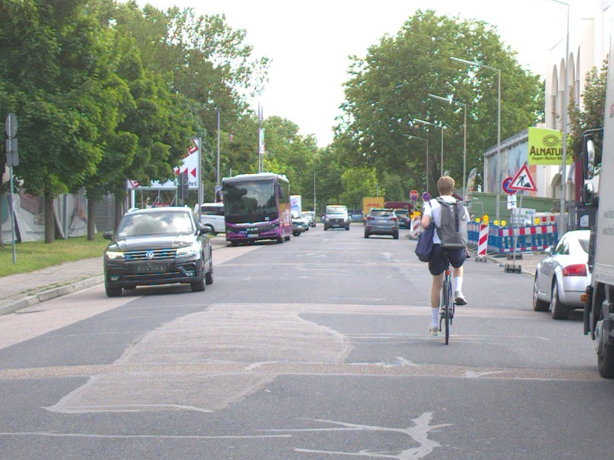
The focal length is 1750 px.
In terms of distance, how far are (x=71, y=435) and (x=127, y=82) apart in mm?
54557

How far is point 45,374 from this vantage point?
16.2 metres

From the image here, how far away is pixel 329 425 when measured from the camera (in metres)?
12.1

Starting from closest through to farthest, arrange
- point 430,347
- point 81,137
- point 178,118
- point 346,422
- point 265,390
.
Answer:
1. point 346,422
2. point 265,390
3. point 430,347
4. point 81,137
5. point 178,118

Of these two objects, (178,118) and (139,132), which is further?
(178,118)

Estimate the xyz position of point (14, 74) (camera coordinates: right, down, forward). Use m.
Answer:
(-8.80, -4.65, 52.83)

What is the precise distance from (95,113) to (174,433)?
138 ft

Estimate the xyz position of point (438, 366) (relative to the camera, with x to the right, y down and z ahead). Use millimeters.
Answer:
(1253, 1299, 16643)

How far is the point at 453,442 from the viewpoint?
36.8ft

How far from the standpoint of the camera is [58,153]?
172 feet

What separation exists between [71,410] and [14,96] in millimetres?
39835

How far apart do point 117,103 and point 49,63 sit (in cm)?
247

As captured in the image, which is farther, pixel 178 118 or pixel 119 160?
pixel 178 118

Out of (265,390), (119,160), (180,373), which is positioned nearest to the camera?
(265,390)

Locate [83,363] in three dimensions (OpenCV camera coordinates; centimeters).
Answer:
(-217, 129, 1710)

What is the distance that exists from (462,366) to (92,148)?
37506 millimetres

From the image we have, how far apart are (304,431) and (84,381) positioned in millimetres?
4011

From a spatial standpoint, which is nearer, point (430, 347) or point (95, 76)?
point (430, 347)

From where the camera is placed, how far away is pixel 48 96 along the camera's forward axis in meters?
53.3

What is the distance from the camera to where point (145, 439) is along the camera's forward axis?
37.3ft

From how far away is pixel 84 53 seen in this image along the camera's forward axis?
54819 millimetres

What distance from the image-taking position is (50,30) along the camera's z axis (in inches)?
2219

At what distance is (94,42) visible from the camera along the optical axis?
53.8 m
